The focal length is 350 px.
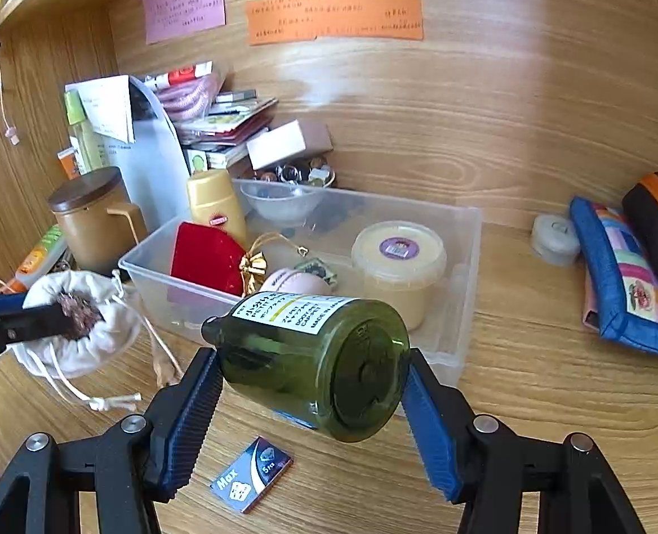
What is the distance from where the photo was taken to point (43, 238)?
0.364 m

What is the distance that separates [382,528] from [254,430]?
0.105 m

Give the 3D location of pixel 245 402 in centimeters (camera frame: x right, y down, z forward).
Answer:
(-5.8, 9.5, 22.7)

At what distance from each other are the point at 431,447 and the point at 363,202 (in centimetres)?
25.1

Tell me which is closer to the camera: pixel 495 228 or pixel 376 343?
pixel 376 343

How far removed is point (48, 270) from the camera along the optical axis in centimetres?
34.4

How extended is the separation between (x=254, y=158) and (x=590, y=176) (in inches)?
15.44

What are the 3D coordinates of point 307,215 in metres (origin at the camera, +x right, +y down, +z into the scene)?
(-0.022, -0.052, 0.347)

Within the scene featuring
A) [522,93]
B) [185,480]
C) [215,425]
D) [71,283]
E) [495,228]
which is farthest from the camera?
[495,228]

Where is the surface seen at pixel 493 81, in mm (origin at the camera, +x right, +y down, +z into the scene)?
(176, -195, 299)

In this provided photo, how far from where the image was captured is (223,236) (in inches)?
11.89

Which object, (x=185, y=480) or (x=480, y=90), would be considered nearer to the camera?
(x=185, y=480)

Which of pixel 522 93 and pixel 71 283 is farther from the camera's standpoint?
pixel 522 93

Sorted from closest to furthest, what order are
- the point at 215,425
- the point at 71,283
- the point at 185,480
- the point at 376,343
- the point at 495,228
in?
the point at 185,480
the point at 376,343
the point at 71,283
the point at 215,425
the point at 495,228

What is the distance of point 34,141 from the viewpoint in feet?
1.073

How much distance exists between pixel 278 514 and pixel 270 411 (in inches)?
2.91

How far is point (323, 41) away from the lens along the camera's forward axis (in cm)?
33.6

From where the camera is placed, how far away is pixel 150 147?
0.346 metres

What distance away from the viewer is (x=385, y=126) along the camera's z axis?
1.232ft

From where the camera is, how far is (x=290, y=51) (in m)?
0.354

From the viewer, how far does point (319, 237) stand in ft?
1.166

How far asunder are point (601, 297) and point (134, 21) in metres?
0.666

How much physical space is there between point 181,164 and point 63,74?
279 millimetres
